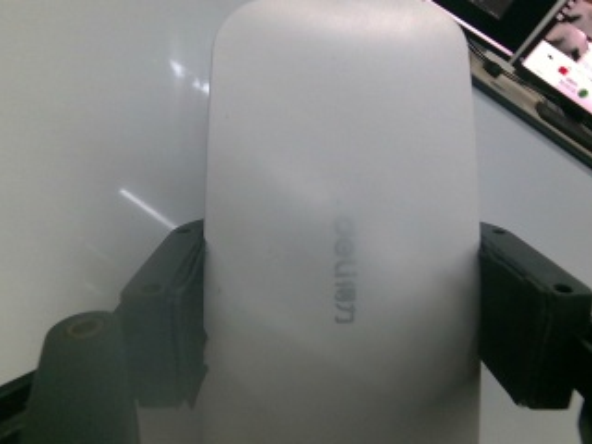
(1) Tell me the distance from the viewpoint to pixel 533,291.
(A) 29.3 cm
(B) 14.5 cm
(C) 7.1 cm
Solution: C
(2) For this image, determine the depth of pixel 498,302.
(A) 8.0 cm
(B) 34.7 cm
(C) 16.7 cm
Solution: A
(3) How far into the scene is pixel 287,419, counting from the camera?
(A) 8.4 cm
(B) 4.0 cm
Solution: A
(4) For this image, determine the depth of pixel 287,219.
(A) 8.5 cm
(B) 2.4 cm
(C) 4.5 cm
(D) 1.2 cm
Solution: A
